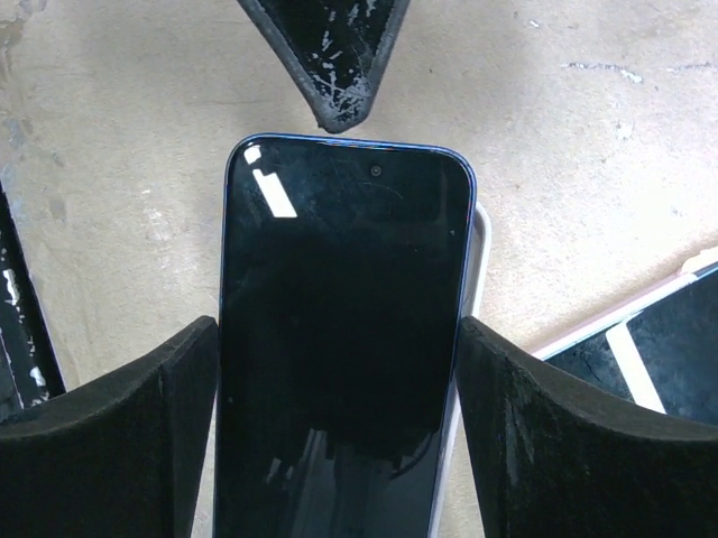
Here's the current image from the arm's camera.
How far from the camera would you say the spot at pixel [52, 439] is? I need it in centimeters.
6.0 cm
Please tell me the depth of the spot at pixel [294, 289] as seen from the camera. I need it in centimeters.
14.7 cm
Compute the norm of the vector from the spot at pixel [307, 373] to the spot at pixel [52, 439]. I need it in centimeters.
9.4 cm
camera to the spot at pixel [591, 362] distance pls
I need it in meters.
0.166 m
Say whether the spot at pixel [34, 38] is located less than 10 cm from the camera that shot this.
Nope
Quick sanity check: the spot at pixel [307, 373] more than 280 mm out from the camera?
Nope
